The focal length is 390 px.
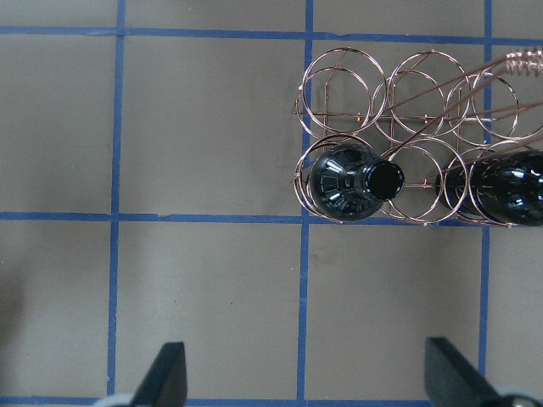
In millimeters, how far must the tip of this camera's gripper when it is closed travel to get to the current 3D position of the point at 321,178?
205

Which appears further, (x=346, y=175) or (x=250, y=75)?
(x=250, y=75)

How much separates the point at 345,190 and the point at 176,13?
0.347m

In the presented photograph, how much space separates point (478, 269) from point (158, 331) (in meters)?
0.422

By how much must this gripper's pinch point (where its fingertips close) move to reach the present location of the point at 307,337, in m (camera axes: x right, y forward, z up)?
(0.029, 0.347, -0.116)

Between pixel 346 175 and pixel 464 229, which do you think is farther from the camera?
pixel 464 229

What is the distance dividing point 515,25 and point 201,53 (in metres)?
0.412

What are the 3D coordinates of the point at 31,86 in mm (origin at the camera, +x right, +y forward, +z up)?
(-312, 498, 146)

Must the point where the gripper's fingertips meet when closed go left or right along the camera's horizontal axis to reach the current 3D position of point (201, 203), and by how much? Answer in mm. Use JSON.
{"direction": "left", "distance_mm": 107}

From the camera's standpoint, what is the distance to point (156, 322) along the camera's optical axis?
0.503 m

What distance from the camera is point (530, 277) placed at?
51.2 centimetres

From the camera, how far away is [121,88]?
50.0 centimetres

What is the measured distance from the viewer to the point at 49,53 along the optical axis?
49.8cm

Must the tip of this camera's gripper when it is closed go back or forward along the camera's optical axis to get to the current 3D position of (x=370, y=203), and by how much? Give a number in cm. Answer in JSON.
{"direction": "forward", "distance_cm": 17.4}

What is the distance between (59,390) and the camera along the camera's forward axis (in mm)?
501

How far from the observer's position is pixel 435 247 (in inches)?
20.07

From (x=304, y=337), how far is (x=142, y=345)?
0.207 metres

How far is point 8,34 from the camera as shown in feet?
1.630

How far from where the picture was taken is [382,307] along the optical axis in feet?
1.668

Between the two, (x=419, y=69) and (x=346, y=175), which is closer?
(x=346, y=175)

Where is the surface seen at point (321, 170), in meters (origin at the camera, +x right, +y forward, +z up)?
(0.040, 0.349, 0.028)

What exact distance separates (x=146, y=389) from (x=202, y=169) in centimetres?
40.7

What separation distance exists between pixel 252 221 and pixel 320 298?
133 mm

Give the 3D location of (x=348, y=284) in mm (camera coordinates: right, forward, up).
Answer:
(93, 508, -108)

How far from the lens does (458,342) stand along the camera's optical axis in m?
0.511
